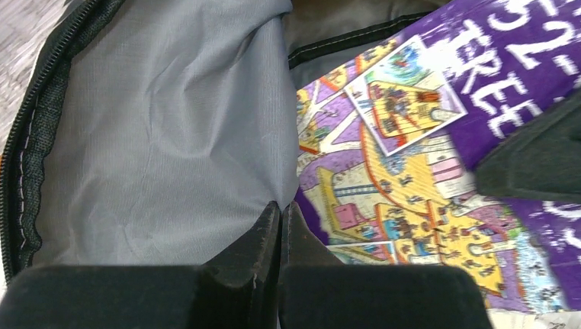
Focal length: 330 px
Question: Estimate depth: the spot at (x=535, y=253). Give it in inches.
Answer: 5.1

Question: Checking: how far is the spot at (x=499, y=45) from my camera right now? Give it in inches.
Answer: 5.0

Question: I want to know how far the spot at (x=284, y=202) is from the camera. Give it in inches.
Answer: 5.8

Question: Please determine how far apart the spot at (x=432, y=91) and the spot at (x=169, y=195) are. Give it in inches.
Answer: 5.7

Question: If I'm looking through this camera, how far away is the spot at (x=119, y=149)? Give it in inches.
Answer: 7.7

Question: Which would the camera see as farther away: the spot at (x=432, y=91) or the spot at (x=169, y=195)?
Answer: spot at (x=169, y=195)

